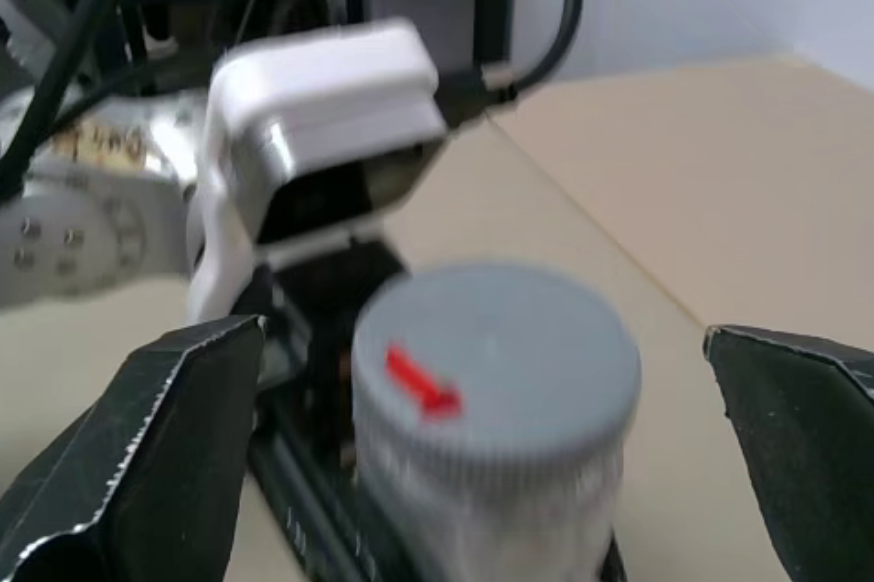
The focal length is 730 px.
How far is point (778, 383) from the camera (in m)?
0.086
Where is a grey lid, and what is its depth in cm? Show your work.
Location: (542, 363)
Edge pixels: (353, 372), (639, 372)
Size in pixels = 639 − 353 = 286 px
True size ≈ 4.6 cm
Depth = focal length × true size / size in pixels = 730 × 4.6 / 286 = 11.7 cm
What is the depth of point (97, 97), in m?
0.208
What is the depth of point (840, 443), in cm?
7.5
